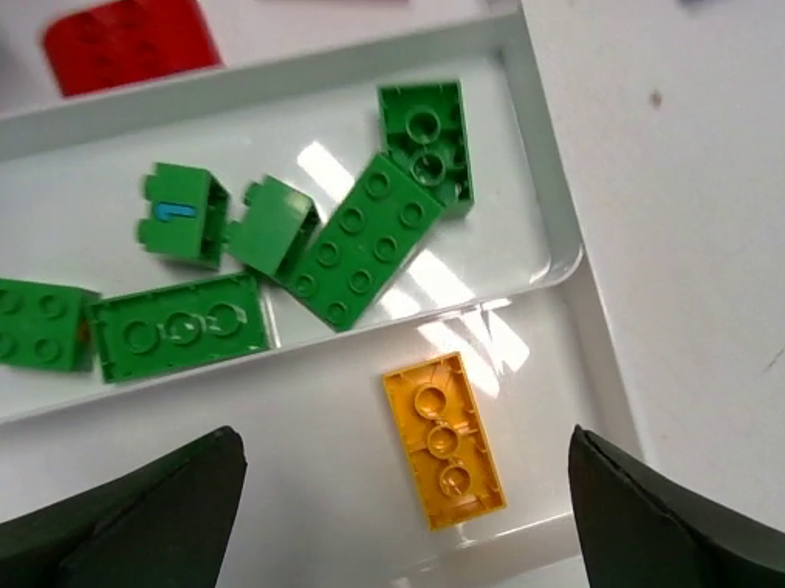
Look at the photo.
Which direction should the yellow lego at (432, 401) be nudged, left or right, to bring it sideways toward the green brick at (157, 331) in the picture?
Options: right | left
left
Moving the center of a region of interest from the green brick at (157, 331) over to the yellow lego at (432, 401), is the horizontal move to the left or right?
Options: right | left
right
